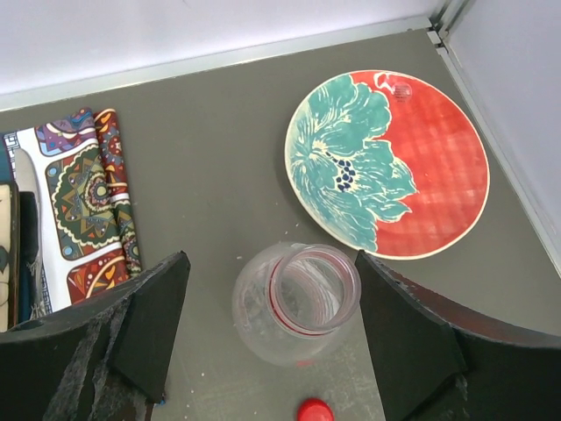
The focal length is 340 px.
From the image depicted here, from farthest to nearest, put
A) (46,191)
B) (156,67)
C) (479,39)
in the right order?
(479,39), (156,67), (46,191)

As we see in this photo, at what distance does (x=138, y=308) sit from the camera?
9.5cm

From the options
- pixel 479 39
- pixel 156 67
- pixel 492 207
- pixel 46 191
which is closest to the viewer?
pixel 46 191

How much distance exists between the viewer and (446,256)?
0.357 meters

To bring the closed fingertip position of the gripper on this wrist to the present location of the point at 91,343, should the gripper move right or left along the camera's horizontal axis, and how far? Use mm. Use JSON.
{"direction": "left", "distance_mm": 36}

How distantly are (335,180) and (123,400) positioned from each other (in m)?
0.303

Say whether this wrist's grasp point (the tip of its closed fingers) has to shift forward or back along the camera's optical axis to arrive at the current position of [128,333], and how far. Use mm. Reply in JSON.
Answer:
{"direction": "back", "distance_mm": 61}

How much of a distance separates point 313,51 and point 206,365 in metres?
0.376

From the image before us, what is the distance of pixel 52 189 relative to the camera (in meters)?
0.342

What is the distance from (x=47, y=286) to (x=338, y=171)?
0.303 metres

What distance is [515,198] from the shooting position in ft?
1.264

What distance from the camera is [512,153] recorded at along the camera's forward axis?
443 millimetres

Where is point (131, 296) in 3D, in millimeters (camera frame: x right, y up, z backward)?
(-41, -23, -93)

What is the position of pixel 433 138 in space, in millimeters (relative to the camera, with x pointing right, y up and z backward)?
(172, 84, -383)

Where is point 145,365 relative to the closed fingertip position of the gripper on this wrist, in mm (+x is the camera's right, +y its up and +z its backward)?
(-36, -24, 49)

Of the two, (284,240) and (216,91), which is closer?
(284,240)

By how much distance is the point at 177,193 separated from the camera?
1.162 feet

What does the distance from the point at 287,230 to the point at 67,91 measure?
298mm

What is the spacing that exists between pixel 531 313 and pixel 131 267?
400mm

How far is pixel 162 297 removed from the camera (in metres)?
0.115

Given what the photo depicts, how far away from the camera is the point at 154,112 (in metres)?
0.382

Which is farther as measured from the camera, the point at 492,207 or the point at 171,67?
the point at 171,67

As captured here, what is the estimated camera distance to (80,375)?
6.7cm

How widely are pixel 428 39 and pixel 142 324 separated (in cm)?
50.0

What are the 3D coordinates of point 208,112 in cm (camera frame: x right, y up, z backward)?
(-8.1, 11.4, -38.7)

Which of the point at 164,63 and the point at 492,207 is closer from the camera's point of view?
the point at 492,207

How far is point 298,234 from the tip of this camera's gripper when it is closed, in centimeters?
20.3
